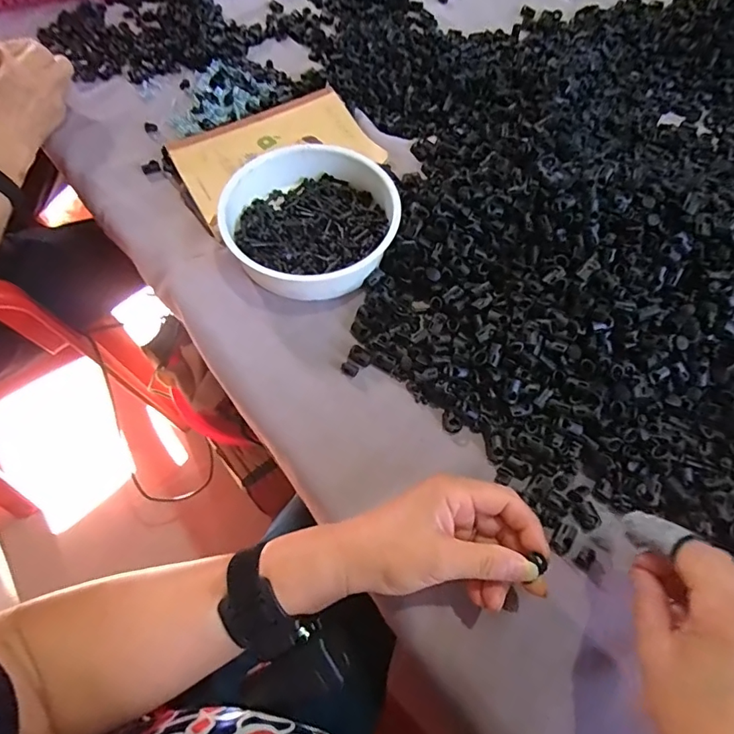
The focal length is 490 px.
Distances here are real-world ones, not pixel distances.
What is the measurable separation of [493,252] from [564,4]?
52.7cm

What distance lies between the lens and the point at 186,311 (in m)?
0.462

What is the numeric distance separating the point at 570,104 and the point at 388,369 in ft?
1.156

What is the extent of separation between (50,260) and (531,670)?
0.704m

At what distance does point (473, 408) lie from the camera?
399 mm

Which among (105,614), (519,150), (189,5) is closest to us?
(105,614)

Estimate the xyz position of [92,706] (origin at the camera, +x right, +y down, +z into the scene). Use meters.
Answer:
(-0.158, 0.195, 0.281)

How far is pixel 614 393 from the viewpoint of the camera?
387 mm

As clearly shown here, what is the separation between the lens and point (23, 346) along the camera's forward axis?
0.611m

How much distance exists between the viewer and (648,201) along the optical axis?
1.407ft

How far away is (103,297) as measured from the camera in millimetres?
721

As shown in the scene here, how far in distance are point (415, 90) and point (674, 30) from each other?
337mm

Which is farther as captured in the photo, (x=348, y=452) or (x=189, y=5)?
(x=189, y=5)

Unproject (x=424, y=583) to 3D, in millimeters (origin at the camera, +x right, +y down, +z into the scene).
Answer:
(35, 131, 296)

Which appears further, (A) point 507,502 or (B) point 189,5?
(B) point 189,5

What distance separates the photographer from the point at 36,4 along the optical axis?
0.643m

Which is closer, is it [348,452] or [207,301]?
[348,452]

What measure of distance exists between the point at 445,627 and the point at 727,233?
15.56 inches

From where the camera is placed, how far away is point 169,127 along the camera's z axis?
1.873 feet

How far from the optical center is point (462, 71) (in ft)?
1.929

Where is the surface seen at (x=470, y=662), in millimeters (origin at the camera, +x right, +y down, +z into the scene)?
(70, 201, 332)

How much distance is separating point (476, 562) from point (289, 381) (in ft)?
0.691

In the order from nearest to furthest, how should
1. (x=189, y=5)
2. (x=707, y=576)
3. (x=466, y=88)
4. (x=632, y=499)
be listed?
(x=707, y=576), (x=632, y=499), (x=466, y=88), (x=189, y=5)
